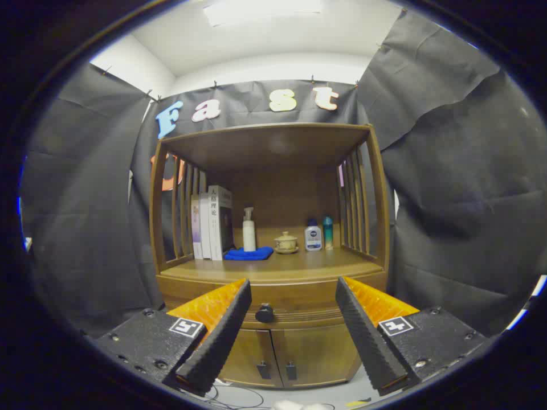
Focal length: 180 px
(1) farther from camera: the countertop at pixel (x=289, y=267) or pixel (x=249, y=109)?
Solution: pixel (x=249, y=109)
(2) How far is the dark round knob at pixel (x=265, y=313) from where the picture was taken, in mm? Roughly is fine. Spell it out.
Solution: two hundred eighty-nine millimetres
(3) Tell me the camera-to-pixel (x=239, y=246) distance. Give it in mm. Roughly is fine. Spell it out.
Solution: seven hundred five millimetres
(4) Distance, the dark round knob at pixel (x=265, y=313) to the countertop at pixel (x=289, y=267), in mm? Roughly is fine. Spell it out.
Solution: one hundred seventy-three millimetres
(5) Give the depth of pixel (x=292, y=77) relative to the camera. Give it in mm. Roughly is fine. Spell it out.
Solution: one thousand two hundred eighty-four millimetres
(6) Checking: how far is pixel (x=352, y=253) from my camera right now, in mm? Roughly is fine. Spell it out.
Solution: five hundred twenty-four millimetres
